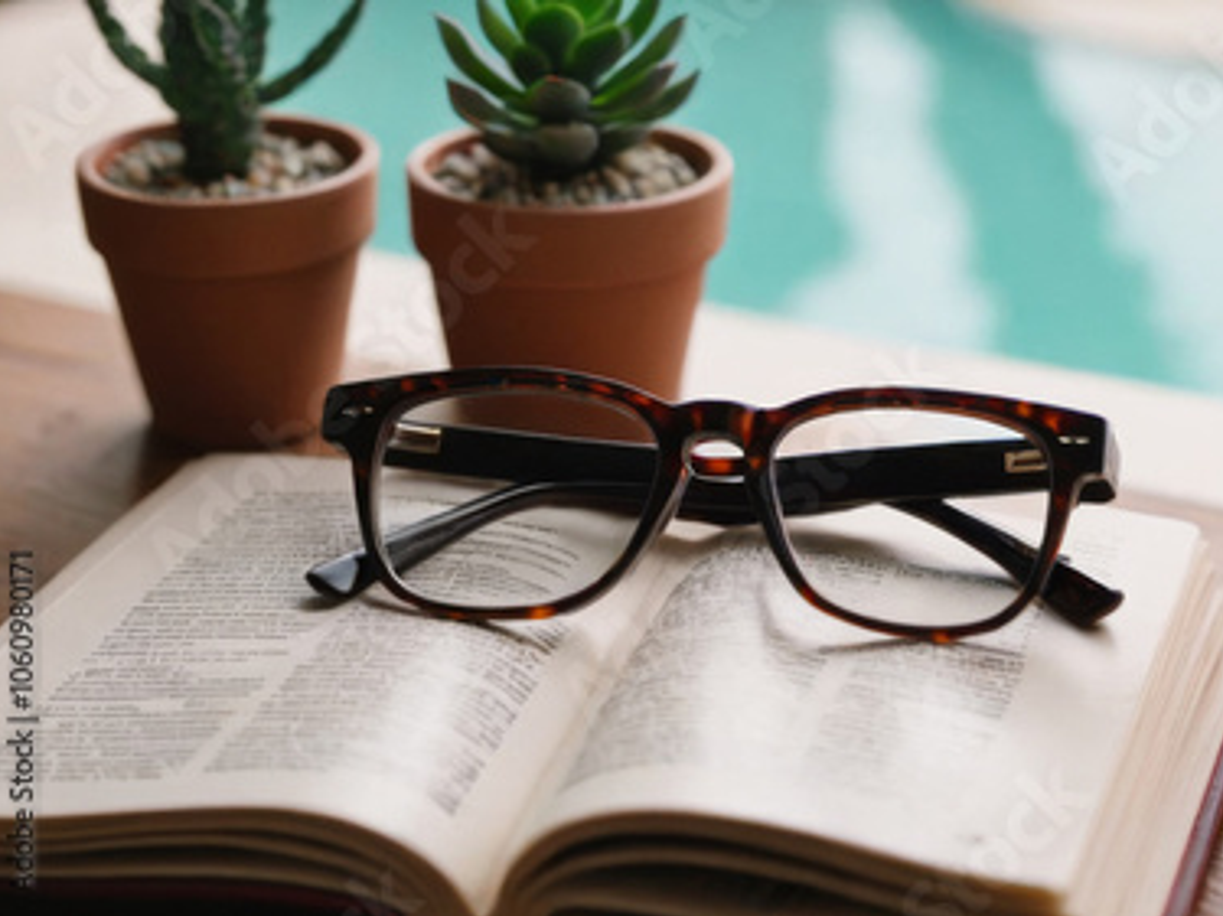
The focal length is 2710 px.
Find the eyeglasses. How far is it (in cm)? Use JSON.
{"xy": [653, 461], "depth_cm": 53.2}
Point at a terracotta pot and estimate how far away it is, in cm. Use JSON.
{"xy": [236, 291], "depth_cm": 59.7}
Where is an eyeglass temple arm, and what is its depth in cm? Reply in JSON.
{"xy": [1022, 559], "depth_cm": 50.8}
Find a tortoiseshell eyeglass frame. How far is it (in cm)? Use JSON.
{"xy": [732, 480], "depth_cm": 53.2}
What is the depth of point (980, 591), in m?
0.50
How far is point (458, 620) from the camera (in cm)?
49.7
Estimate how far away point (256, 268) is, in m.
0.59
